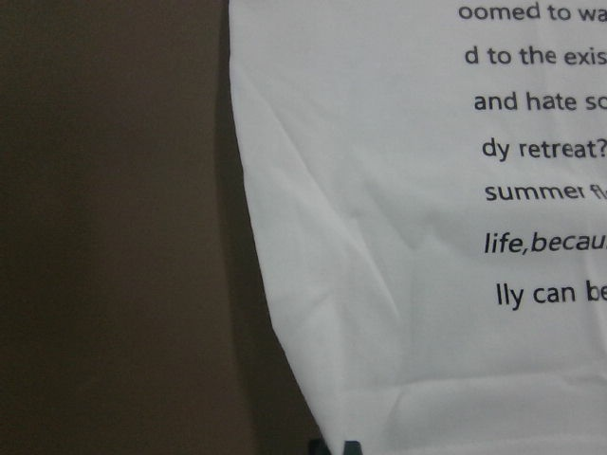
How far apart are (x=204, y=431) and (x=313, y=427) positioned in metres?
0.043

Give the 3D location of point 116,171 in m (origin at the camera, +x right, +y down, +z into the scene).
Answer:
(-0.080, -0.025, 0.187)

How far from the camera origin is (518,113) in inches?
7.86

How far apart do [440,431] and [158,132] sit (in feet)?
0.562

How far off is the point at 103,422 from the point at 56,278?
60mm

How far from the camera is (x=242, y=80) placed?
0.641 ft

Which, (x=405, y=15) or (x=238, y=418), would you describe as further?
(x=405, y=15)

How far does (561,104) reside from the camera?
0.201m

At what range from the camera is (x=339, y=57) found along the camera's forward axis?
0.653 ft

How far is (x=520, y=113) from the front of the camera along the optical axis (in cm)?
20.0

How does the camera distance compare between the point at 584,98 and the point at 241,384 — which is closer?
the point at 241,384

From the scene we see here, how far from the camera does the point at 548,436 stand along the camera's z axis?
0.585 ft

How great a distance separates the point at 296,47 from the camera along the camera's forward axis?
0.199 meters

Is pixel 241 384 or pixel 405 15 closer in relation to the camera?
pixel 241 384

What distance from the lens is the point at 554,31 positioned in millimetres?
207

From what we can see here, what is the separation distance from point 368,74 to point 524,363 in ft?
0.462

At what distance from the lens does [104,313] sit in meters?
0.178

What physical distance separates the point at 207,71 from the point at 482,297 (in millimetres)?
154

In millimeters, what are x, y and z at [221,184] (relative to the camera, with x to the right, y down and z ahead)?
(-35, -20, 189)

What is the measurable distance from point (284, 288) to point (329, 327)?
24 mm

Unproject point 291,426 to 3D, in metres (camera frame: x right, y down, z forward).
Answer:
(-0.005, 0.078, 0.176)
